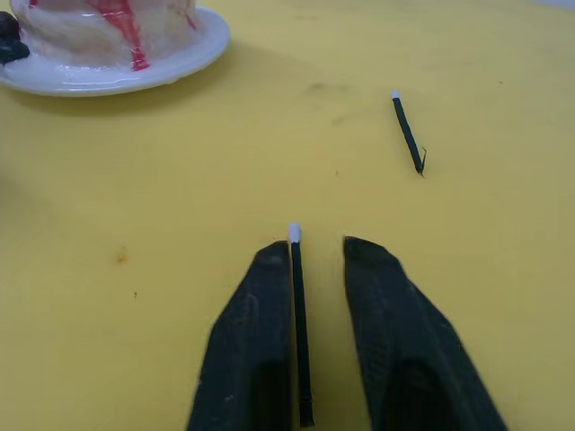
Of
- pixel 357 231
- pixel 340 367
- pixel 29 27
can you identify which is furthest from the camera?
pixel 29 27

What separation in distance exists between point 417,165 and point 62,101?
16.0 centimetres

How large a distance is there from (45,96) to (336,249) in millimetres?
156

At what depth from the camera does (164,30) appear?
0.539 feet

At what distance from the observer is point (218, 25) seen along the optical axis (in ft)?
0.653

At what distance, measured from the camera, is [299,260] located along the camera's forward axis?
0.102 metres

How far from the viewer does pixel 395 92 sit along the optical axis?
17.1cm

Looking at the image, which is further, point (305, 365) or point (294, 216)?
point (294, 216)

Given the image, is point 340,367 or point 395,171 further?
point 395,171

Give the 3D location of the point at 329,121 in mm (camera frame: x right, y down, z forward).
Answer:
(19, -41, 154)

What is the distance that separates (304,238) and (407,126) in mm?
78

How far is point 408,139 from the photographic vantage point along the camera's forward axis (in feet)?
0.474

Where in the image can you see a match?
(296,304)

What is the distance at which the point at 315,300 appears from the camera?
93 mm

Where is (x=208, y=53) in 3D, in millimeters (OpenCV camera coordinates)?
(-40, -83, 178)

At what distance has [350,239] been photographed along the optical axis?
0.104m

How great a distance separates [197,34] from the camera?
18.1cm
